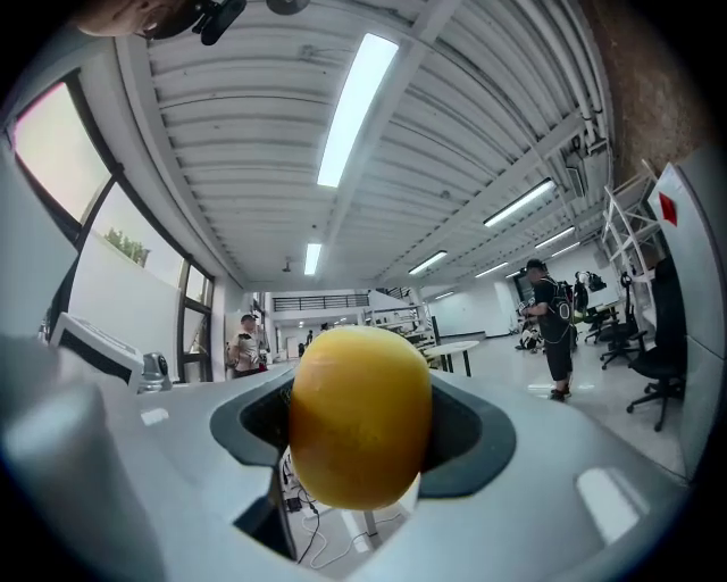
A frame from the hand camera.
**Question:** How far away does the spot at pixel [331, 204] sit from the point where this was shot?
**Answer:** 1.86 m

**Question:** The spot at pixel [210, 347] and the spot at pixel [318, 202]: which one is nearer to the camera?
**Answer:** The spot at pixel [318, 202]

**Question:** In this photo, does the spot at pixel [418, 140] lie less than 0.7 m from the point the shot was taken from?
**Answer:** No

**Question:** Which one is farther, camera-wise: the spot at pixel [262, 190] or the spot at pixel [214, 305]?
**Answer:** The spot at pixel [214, 305]

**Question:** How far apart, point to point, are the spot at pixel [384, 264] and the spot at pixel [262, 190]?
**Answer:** 2.92 m

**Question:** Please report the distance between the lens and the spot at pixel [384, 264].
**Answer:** 3.91 m

